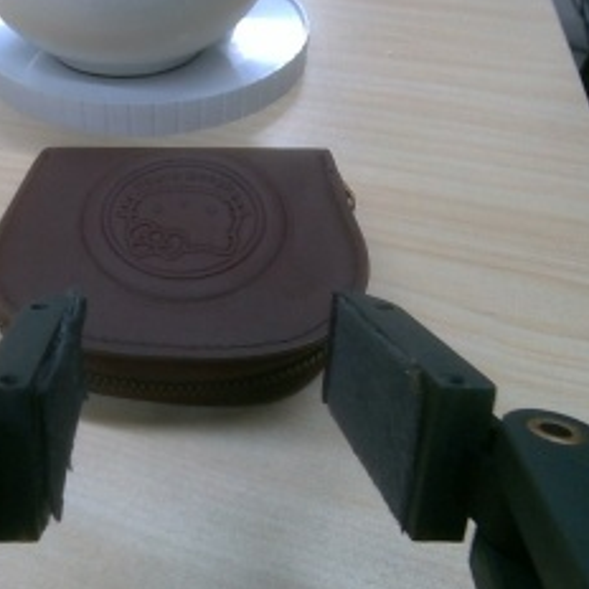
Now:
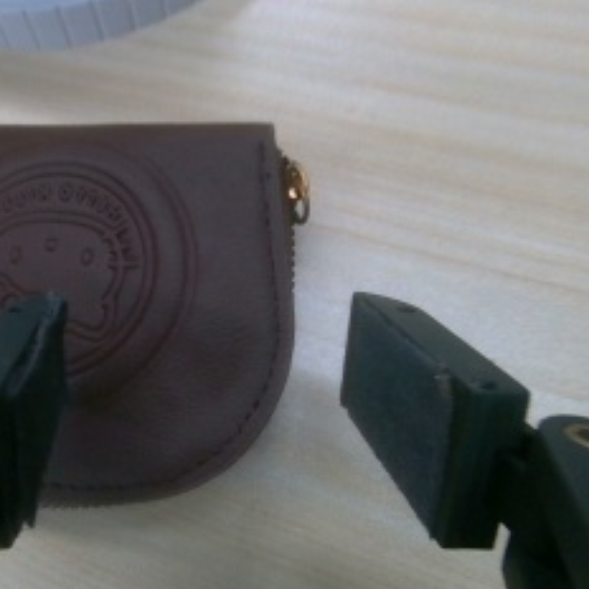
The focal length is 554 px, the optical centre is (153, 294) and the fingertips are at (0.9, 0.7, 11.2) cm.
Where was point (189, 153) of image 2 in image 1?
[270, 162]
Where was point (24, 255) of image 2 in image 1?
[164, 209]
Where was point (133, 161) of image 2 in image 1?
[237, 162]
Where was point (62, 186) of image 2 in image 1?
[188, 172]
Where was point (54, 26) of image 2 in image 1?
[146, 118]
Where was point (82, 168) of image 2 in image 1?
[201, 164]
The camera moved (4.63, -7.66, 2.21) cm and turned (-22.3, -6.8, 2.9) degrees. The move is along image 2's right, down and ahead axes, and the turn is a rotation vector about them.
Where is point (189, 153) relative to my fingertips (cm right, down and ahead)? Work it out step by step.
Same point in image 1: (270, 162)
Lens distortion: small
Corrected for the turn = (270, 162) rotated by (22.3, 6.8, -2.9) degrees = (359, -125)
Shift in y = -125 - 153 = -278 px
Pixels from centre = -125 - 294 = -419 px
Depth = (focal length * move down - pixels from centre * move ahead) / shift = (554 * (-7.66) - (-419) * 2.21) / (-278) = (-4243.64 - (-925.99)) / (-278) = -3317.65 / (-278) = 11.9 cm
Right of the camera = (x - centre x) * depth / focal length = (189 - 153) * 11.9 / 554 = 0.8 cm
Down from the camera = (y - centre y) * depth / focal length = (153 - 294) * 11.9 / 554 = -3.0 cm
Offset = (right, down, depth) - fingertips = (0.8, -3.0, 11.9) - (0.9, 0.7, 11.2) = (-0.1, -3.7, 0.7) cm
Is that point where the fingertips would close? no
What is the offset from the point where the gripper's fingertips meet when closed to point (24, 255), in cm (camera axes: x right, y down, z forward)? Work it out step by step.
Same point in image 1: (164, 209)
Lens distortion: small
Corrected for the turn = (164, 209) rotated by (22.3, 6.8, -2.9) degrees = (227, -44)
Shift in y = -44 - 255 = -299 px
Pixels from centre = -44 - 294 = -338 px
Depth = (focal length * move down - pixels from centre * move ahead) / shift = (554 * (-7.66) - (-338) * 2.21) / (-299) = (-4243.64 - (-746.98)) / (-299) = -3496.66 / (-299) = 11.7 cm
Right of the camera = (x - centre x) * depth / focal length = (24 - 153) * 11.7 / 554 = -2.7 cm
Down from the camera = (y - centre y) * depth / focal length = (255 - 294) * 11.7 / 554 = -0.8 cm
Offset = (right, down, depth) - fingertips = (-2.7, -0.8, 11.7) - (0.9, 0.7, 11.2) = (-3.6, -1.5, 0.5) cm
Is that point where the fingertips would close? maybe
